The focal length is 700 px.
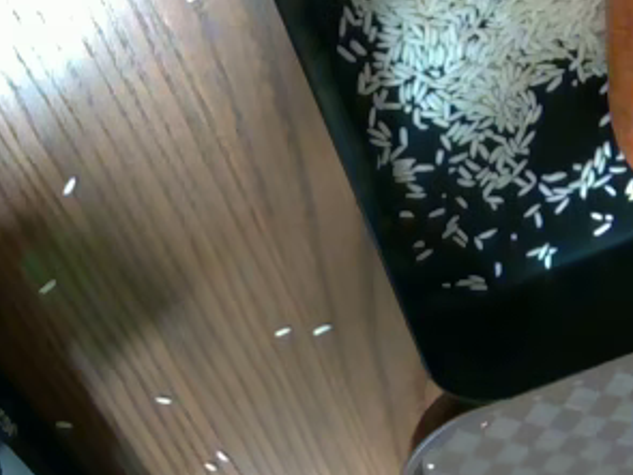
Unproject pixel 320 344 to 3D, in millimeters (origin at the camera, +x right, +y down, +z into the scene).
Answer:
(2, 40, 264)

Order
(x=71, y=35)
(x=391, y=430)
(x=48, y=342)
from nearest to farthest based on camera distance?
(x=71, y=35)
(x=48, y=342)
(x=391, y=430)

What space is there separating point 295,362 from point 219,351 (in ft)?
0.10

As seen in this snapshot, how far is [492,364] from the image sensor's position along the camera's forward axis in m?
0.24

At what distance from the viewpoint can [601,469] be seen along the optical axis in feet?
1.05

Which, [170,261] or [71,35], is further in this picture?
[170,261]

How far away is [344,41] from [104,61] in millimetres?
68

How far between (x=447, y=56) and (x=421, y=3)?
1.9cm

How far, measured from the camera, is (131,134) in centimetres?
20.9

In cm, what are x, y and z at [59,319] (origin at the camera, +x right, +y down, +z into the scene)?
(-8.9, 2.8, 24.3)

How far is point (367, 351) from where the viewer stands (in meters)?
0.27

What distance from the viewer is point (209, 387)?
269 mm

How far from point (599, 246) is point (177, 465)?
0.617 feet

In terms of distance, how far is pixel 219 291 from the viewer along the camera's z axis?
0.24m

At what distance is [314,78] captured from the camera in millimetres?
196

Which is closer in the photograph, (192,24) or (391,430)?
(192,24)

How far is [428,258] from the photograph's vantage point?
24.5cm

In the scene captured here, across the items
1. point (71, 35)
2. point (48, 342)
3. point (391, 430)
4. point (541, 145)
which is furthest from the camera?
point (391, 430)

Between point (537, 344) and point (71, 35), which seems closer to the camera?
point (71, 35)

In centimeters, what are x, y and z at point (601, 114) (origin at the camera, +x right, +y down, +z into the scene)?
(9.2, -3.9, 22.1)

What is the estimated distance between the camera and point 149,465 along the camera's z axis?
0.29 m

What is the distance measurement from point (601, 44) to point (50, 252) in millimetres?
185

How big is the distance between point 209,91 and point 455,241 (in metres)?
0.10
